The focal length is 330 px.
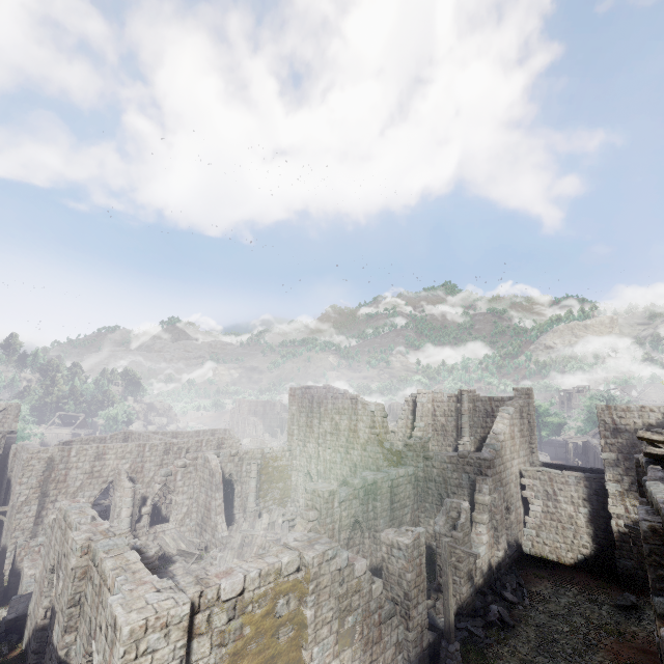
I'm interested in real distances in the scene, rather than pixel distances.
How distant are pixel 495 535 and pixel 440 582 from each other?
18.0 ft

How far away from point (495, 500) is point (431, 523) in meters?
5.15

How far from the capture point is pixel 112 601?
7121 millimetres

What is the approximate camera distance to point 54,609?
1191 centimetres

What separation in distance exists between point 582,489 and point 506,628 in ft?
36.6

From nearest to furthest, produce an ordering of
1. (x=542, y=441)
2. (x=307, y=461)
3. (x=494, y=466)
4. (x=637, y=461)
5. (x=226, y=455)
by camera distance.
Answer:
1. (x=637, y=461)
2. (x=494, y=466)
3. (x=226, y=455)
4. (x=307, y=461)
5. (x=542, y=441)

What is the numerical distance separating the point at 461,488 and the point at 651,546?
17793mm

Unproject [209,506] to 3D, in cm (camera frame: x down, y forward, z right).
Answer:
(1305, 2478, -918)

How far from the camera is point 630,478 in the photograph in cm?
1962

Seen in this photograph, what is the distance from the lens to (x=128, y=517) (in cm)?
2244

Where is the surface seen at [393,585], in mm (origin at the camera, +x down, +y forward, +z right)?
(10160, 13297, 2472)

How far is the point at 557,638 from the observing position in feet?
48.4

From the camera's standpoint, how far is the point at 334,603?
395 inches

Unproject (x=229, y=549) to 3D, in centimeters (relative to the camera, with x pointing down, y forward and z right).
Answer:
(1450, 2214, -682)

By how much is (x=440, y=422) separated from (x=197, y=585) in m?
29.3

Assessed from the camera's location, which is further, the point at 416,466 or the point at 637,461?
the point at 416,466

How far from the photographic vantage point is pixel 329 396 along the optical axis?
3123cm

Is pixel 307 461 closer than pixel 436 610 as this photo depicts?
No

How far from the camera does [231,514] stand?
2828 centimetres

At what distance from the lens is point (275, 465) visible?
32.0m

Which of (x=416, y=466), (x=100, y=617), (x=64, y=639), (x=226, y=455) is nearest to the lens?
(x=100, y=617)

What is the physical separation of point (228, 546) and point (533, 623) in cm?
1790

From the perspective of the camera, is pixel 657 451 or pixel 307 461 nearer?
pixel 657 451
